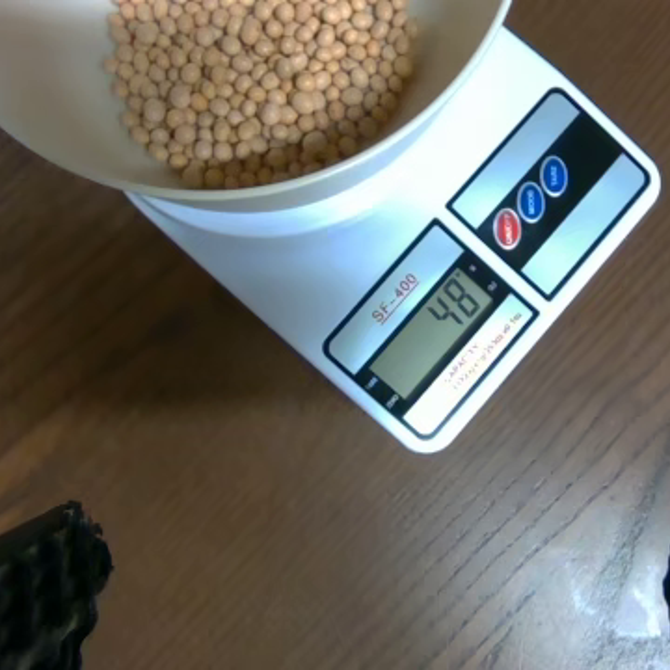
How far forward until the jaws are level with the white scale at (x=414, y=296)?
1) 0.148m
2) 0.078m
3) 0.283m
1) 0.148m

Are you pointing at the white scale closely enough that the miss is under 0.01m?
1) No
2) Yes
1) No

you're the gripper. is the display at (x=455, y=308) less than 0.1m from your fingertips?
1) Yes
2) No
2) No

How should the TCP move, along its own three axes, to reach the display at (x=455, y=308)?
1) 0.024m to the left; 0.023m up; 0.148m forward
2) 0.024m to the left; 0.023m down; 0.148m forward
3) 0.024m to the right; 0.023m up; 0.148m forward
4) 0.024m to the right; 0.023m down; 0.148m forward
4) 0.024m to the right; 0.023m down; 0.148m forward

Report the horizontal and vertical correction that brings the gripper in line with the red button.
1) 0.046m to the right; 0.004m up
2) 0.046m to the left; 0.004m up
1) 0.046m to the right; 0.004m up

